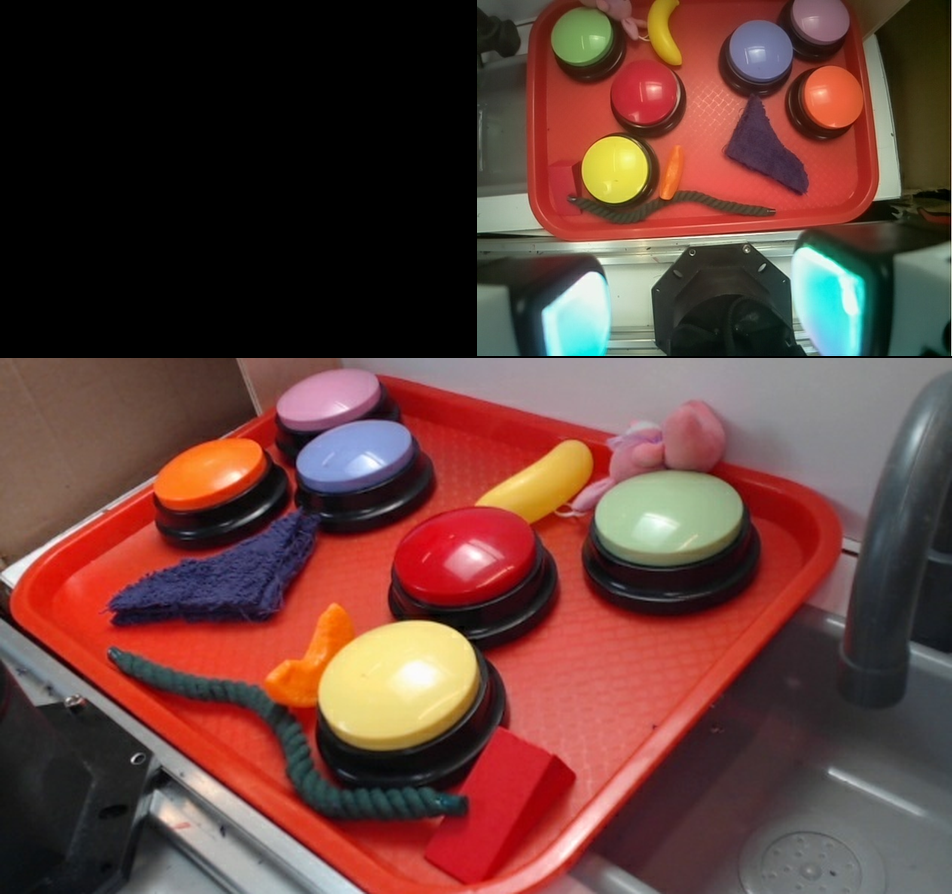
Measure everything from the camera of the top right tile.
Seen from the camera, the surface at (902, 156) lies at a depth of 29.0 centimetres.
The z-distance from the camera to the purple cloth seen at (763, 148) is 27.1 centimetres.
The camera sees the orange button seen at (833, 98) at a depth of 25.4 centimetres.
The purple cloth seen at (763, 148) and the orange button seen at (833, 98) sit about 9.0 centimetres from each other.
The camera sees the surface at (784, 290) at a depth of 26.3 centimetres.
